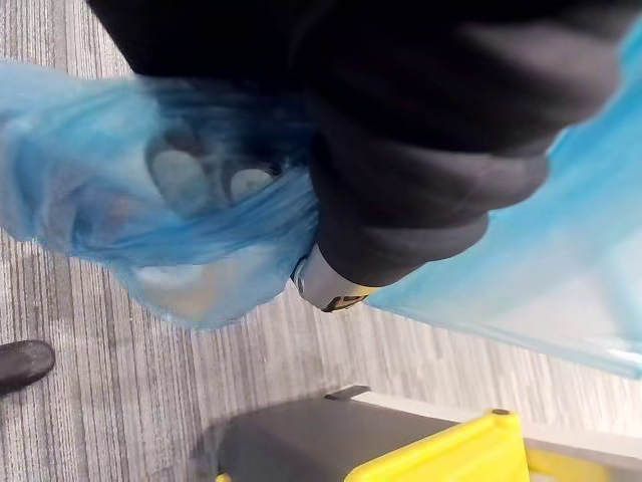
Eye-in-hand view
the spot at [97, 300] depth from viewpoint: 20.6 in.
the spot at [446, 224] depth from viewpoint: 2.9 in.
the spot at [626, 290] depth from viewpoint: 8.3 in.
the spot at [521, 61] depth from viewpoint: 1.7 in.
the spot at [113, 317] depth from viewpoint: 20.9 in.
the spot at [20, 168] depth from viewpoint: 4.2 in.
